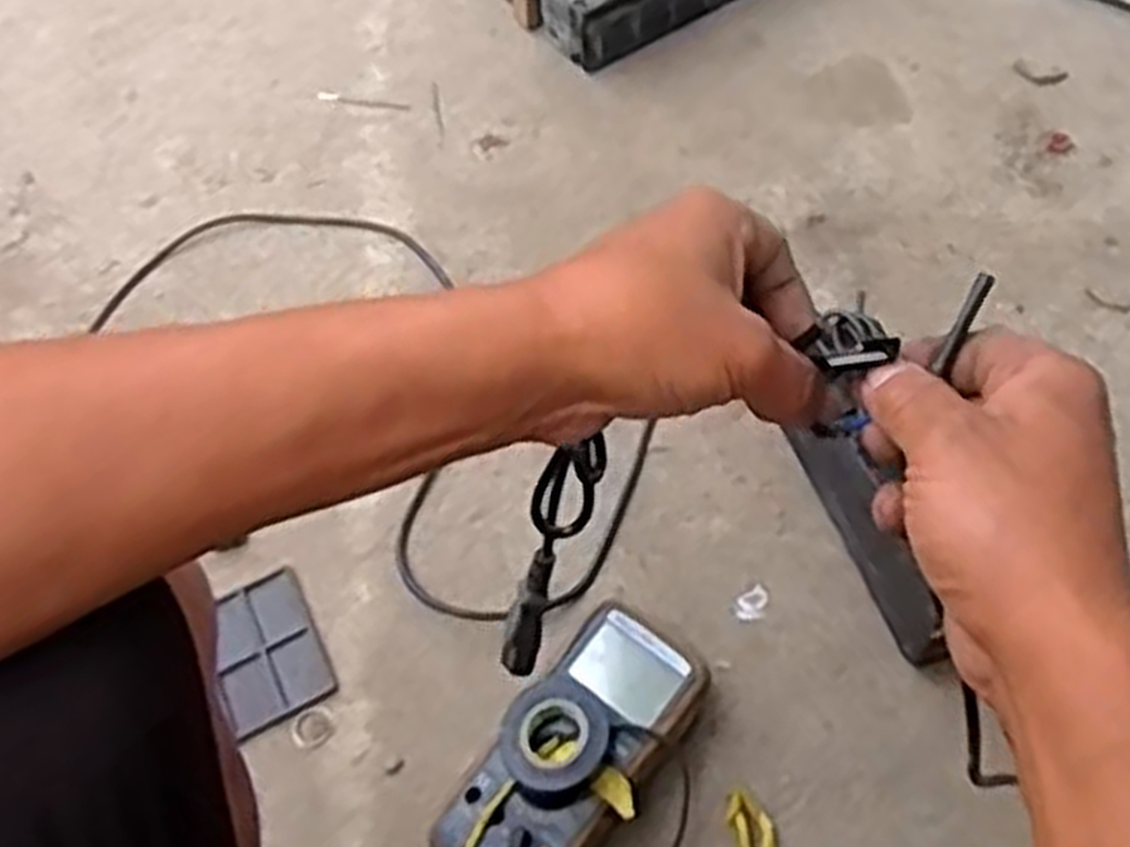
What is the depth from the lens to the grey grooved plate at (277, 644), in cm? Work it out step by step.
Edge pixels: (239, 588), (292, 718)
Actual size parallel to the image plane ≈ 9.0 cm
Size in the image = √((292 − 239)² + (718 − 588)²) = 140 px
Focal length ≈ 1200 px
Depth = focal length × actual size / size in the image = 1200 × 9.0 / 140 = 77.1 cm
